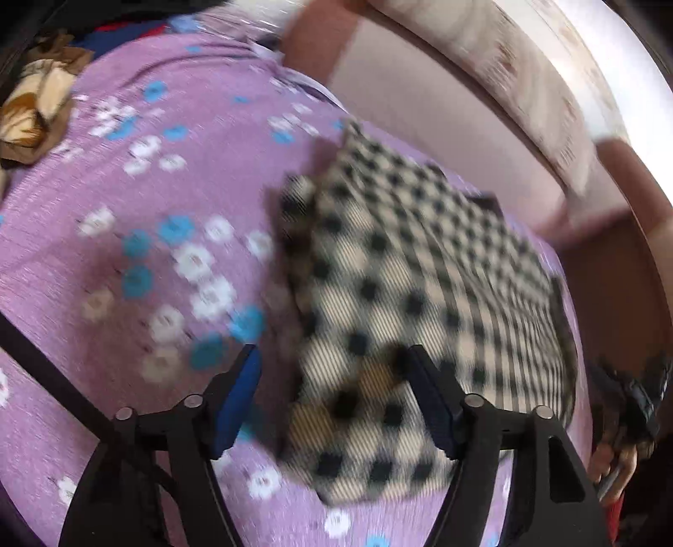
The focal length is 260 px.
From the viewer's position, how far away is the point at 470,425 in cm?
6.4

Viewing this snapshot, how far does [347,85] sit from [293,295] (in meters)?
0.353

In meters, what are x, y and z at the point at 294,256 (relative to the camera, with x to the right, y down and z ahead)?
(-0.028, -0.017, 0.176)

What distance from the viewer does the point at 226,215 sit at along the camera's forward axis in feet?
0.550

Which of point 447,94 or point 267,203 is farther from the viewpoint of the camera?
point 447,94

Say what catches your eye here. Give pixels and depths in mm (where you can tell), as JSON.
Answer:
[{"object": "purple flowered bedcover", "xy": [126, 253], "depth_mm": 122}, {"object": "black-and-cream checked garment", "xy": [421, 286]}]

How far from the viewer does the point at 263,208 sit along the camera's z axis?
185 mm

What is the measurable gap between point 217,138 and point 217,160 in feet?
0.104

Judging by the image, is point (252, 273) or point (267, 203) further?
point (267, 203)

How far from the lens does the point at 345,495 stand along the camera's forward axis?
0.300 feet

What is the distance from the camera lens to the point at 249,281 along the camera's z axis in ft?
0.514

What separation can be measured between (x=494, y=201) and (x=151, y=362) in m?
0.462

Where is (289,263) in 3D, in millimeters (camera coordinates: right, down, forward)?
(-32, -12, 176)

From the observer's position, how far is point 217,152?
18.5 cm

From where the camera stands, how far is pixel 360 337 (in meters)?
0.122

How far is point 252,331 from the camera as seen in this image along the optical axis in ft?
0.476

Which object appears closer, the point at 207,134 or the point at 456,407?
the point at 456,407
